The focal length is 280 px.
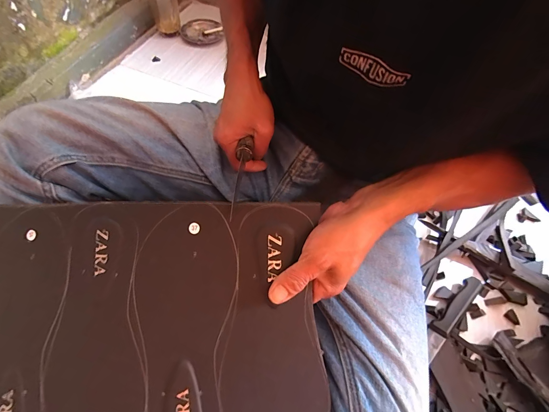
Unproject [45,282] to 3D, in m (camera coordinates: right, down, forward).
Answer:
(-0.233, 0.078, 0.282)

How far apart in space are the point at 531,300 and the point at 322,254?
1.531 ft

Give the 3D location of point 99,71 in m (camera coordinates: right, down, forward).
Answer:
(-0.415, -0.317, 0.667)

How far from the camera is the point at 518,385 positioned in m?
0.403

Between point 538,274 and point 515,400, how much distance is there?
0.727ft

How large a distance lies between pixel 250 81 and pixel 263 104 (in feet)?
0.094

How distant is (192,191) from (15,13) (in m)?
0.513

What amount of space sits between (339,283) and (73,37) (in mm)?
783

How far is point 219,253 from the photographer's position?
271 millimetres

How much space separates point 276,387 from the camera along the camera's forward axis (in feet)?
0.878

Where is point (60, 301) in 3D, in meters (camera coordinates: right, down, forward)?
(-0.215, 0.096, 0.278)

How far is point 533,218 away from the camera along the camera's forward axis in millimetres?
569

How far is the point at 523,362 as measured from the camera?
1.317ft

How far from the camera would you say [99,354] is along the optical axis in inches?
10.56

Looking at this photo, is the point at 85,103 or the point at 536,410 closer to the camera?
the point at 85,103

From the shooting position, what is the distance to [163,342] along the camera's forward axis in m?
0.268

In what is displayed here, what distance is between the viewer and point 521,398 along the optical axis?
0.392 meters

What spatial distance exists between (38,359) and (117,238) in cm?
14.2

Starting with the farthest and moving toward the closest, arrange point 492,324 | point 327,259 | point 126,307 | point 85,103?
point 492,324
point 85,103
point 126,307
point 327,259

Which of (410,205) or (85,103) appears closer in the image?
(410,205)

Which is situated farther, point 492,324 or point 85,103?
point 492,324

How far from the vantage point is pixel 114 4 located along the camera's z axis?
711 millimetres

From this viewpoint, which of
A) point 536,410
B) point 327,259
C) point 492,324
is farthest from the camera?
point 492,324
